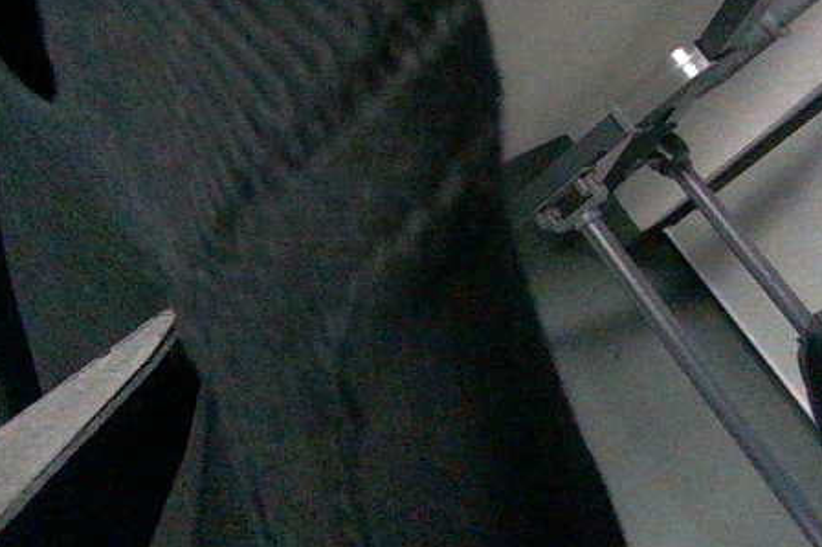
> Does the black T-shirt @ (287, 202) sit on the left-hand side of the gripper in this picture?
Yes.
